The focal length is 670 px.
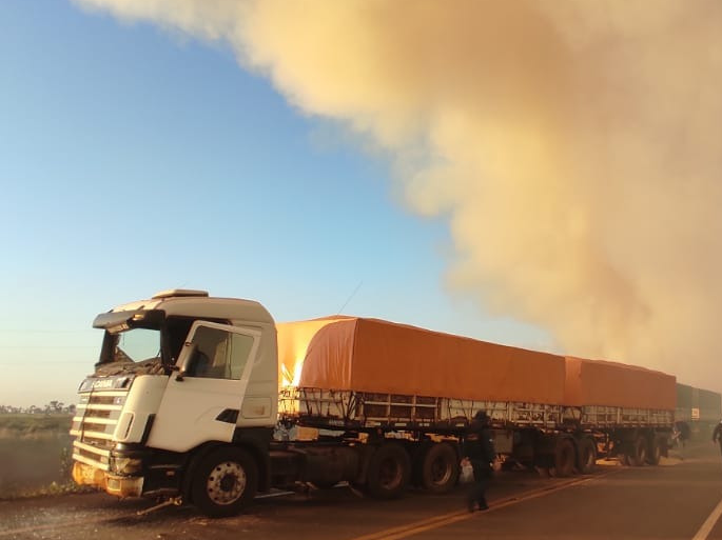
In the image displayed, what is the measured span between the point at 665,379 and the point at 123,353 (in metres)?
20.4

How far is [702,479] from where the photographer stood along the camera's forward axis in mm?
15341

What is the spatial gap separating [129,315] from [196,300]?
3.04ft

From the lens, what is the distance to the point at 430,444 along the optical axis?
12655 mm

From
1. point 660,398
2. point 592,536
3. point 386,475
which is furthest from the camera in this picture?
point 660,398

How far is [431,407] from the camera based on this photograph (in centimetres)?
1290

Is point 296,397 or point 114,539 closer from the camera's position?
point 114,539

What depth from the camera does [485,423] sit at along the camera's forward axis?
10686mm

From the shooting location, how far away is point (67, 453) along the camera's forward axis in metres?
21.2

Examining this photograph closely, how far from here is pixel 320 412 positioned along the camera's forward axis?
11406mm

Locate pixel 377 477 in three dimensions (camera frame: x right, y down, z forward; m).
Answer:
(0.35, 3.64, 11.65)

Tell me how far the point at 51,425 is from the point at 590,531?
155ft

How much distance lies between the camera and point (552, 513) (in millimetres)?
10121

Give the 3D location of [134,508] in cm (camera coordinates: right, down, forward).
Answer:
(-319, 352, 1032)

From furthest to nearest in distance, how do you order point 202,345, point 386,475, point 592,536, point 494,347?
1. point 494,347
2. point 386,475
3. point 202,345
4. point 592,536

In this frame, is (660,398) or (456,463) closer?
(456,463)

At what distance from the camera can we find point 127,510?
10.3 meters

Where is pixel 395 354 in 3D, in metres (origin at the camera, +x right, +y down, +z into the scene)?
(0.70, 1.59, 12.32)

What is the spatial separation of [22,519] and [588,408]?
13844 mm

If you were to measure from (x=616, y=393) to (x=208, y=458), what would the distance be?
47.1ft

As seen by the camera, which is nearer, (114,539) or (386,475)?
(114,539)

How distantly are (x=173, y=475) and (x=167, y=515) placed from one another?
2.38 feet

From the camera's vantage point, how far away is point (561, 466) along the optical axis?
1661cm
